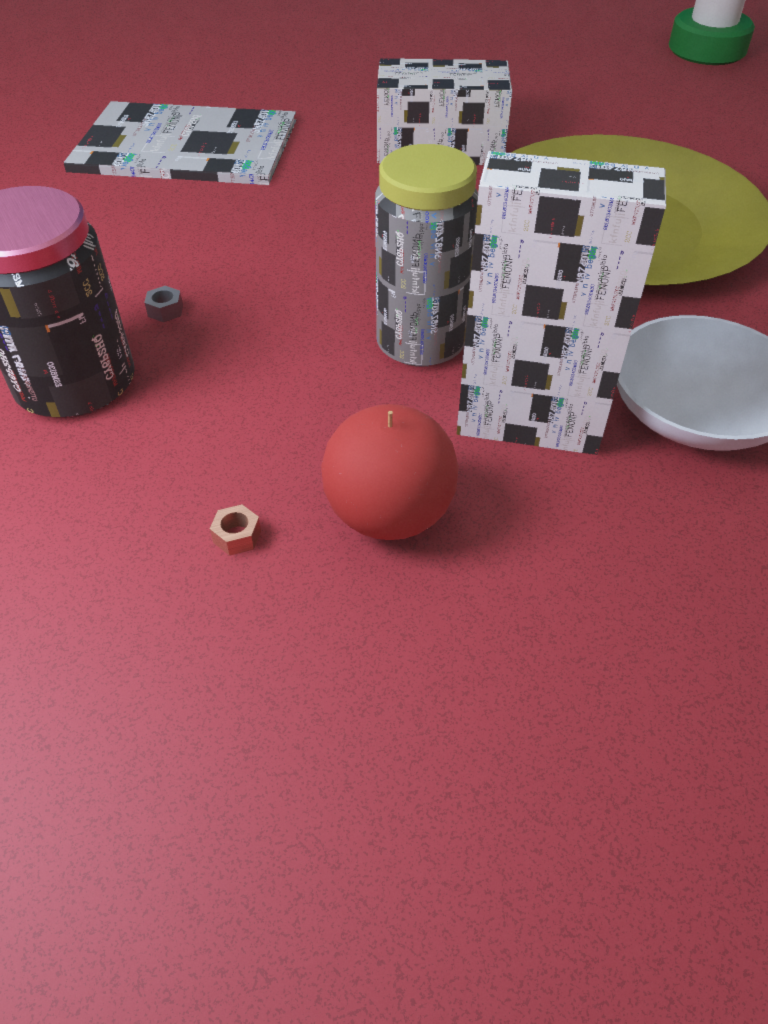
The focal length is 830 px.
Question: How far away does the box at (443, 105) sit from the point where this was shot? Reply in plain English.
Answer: Estimated at 767 millimeters.

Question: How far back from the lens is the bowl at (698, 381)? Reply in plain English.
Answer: 594 millimeters from the camera.

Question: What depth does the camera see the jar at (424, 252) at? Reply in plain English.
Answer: Looks like 533 millimeters.

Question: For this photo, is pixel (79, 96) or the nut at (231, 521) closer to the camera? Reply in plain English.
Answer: The nut at (231, 521), I think.

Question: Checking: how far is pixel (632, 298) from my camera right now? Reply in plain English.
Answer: Looks like 459 millimeters.

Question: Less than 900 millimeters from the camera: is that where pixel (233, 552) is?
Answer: Yes.

